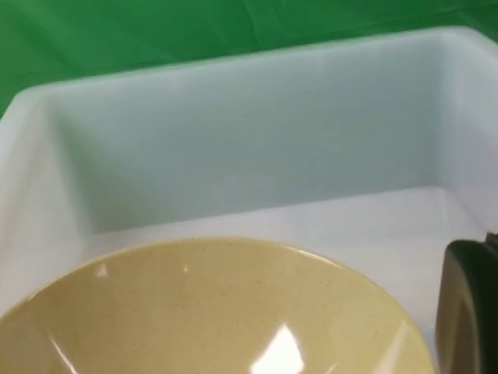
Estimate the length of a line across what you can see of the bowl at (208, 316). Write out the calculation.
Real size ~ 21.4 cm
Opposite edges: (4, 315), (407, 315)
Size in the image = 407 - 4 = 403 px
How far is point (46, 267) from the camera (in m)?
0.544
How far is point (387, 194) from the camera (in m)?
0.689
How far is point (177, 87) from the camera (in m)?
0.644
